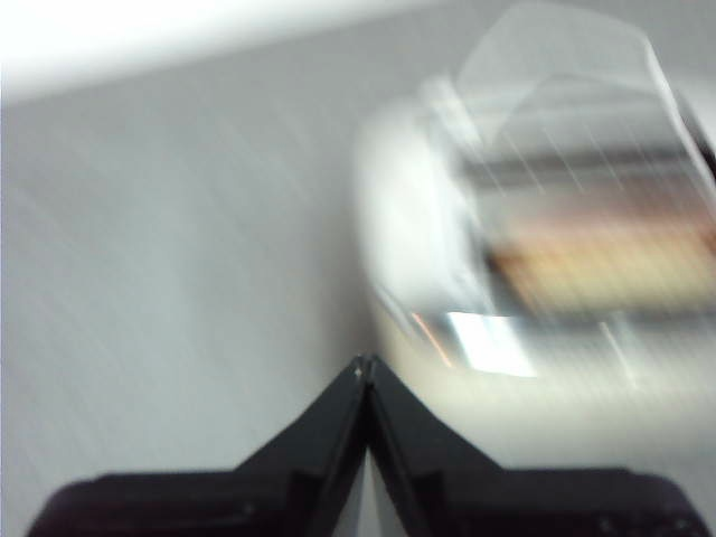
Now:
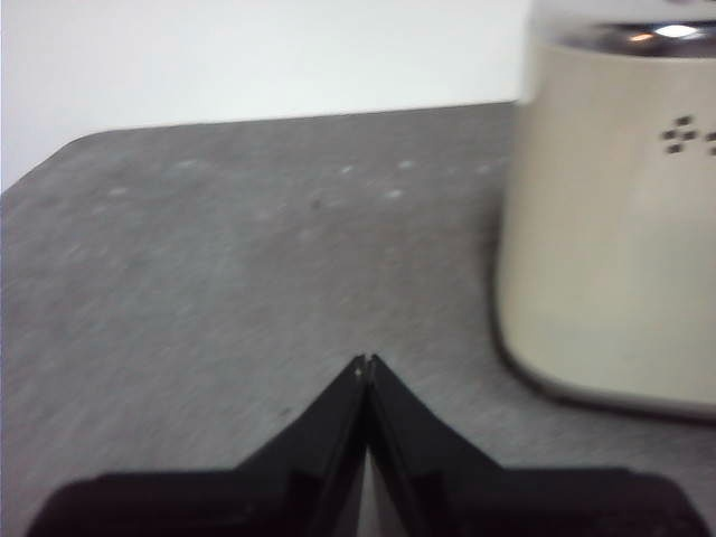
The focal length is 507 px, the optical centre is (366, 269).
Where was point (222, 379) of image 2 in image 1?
[222, 459]
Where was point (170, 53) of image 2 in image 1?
[66, 58]
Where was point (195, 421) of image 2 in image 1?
hidden
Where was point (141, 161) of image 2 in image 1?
[75, 188]
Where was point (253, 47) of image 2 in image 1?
[151, 41]
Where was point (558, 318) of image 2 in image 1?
hidden
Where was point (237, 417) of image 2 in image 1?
hidden
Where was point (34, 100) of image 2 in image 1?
out of view
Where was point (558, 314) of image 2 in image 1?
hidden
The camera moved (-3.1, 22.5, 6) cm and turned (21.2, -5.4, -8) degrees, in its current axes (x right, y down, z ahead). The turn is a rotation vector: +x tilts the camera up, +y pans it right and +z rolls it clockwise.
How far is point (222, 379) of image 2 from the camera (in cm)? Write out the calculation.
Same point in image 1: (222, 459)
Lens distortion: small
With the camera's turn undone = (222, 459) rotated by (-21.2, 5.4, 8) degrees = (200, 684)
Parallax in y = 684 - 379 = 305 px
Pixels from centre = 684 - 269 = 415 px
Depth = (focal length * move down - pixels from centre * move ahead) / parallax = (507 * 22.5 - 415 * 6) / 305 = (11407.5 - 2490) / 305 = 8917.5 / 305 = 29.2 cm
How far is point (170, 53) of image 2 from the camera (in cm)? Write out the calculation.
Same point in image 1: (66, 58)
Lens distortion: small
With the camera's turn undone = (66, 58) rotated by (-21.2, 5.4, 8) degrees = (165, 230)
Parallax in y = 230 - 53 = 177 px
Pixels from centre = 230 - 269 = -39 px
Depth = (focal length * move down - pixels from centre * move ahead) / parallax = (507 * 22.5 - (-39) * 6) / 177 = (11407.5 - (-234)) / 177 = 11641.5 / 177 = 65.8 cm
